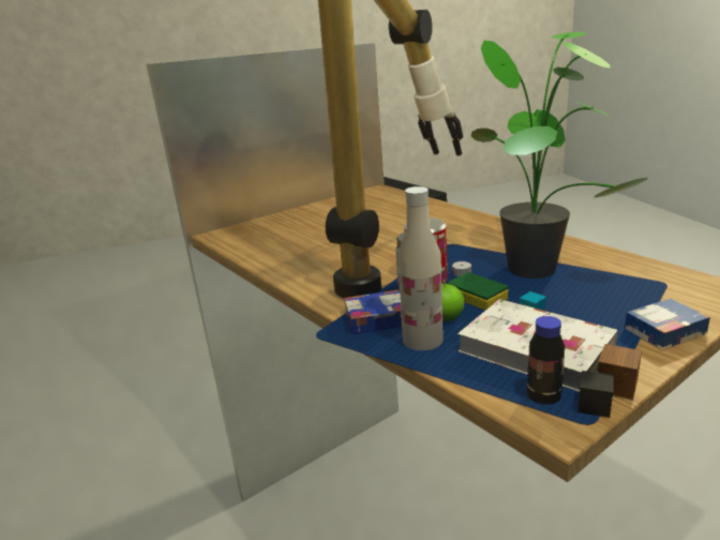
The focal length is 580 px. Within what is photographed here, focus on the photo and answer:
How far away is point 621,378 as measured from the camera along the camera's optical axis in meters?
0.679

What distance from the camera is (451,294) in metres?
0.872

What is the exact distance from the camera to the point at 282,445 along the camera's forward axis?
67.76 inches

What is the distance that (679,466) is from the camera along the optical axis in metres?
1.640

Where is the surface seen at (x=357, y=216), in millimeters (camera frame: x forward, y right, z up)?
(946, -3, 87)

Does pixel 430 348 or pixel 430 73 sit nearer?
pixel 430 348

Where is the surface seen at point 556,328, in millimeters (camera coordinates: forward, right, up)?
(655, 229, -68)

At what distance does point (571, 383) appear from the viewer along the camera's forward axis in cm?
71.2

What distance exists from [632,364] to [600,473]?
115.4 centimetres

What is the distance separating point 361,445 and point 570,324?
3.952ft

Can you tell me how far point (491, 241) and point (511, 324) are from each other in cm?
40.8

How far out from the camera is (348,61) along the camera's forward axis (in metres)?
0.861

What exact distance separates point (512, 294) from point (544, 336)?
31.0 centimetres

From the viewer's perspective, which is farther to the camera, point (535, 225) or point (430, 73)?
point (430, 73)

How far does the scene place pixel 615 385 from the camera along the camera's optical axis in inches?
27.03

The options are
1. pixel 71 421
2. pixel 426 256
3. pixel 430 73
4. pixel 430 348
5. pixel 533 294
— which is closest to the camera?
pixel 426 256

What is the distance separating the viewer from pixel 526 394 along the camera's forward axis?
71.2 centimetres
